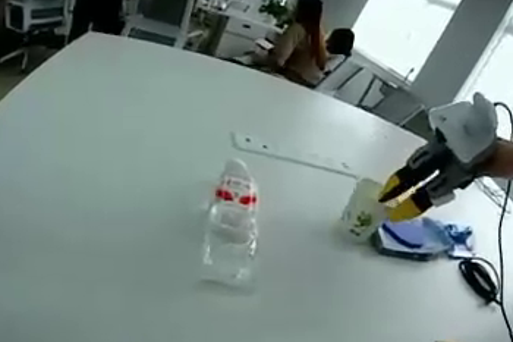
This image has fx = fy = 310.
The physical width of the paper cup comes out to 5.6 cm.
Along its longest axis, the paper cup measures 9.1 cm.
